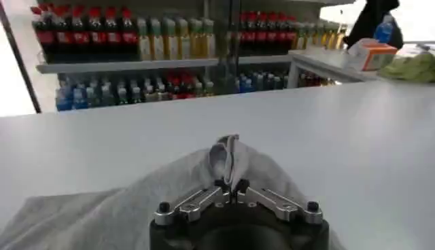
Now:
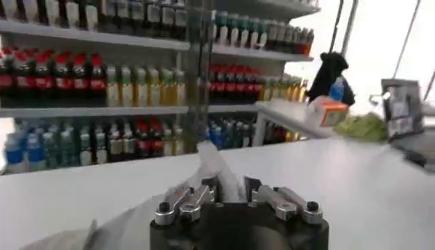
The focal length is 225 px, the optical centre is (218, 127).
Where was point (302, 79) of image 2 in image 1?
[339, 24]
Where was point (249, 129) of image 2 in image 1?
[281, 81]
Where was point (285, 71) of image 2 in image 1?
[321, 17]
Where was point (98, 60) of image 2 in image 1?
[128, 12]
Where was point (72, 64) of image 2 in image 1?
[104, 17]
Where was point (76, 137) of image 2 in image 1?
[114, 92]
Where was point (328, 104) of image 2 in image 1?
[373, 47]
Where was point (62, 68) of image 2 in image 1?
[95, 22]
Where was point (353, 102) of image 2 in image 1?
[402, 45]
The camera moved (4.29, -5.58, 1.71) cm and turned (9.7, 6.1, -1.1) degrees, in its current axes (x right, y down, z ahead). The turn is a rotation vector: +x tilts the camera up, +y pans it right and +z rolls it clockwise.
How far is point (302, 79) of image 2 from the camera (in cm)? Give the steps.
Match in image 1: (339, 24)
Lens distortion: small
Without the rotation = (339, 24) rotated by (-9.7, -6.1, 1.1) degrees = (305, 73)
Shift in y = 73 - 79 = -6 px, too small to triangulate
Estimated depth ≈ 172.1 cm
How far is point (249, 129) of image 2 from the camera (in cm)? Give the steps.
Match in image 1: (281, 81)
Lens distortion: small
Without the rotation = (281, 81) rotated by (-9.7, -6.1, 1.1) degrees = (255, 121)
Shift in y = 121 - 129 = -8 px, too small to triangulate
Estimated depth ≈ 159.4 cm
